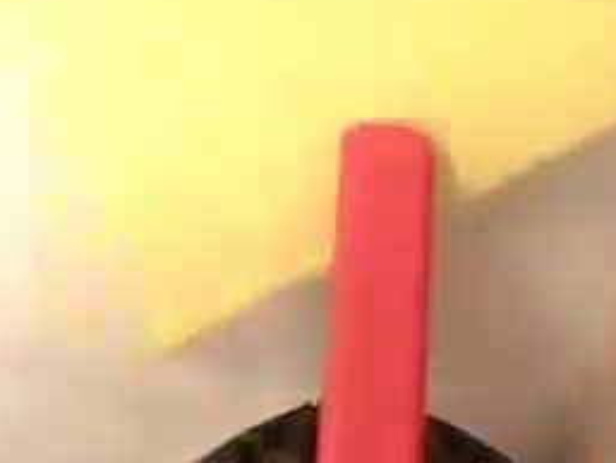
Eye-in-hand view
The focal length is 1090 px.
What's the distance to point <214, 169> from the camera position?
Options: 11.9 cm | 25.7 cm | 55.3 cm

11.9 cm

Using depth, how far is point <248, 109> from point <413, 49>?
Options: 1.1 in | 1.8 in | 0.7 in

0.7 in

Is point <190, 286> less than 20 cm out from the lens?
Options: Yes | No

Yes

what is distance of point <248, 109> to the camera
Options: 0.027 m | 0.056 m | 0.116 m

0.116 m

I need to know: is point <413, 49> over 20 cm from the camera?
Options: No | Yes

No

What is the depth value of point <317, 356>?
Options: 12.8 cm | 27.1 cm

12.8 cm

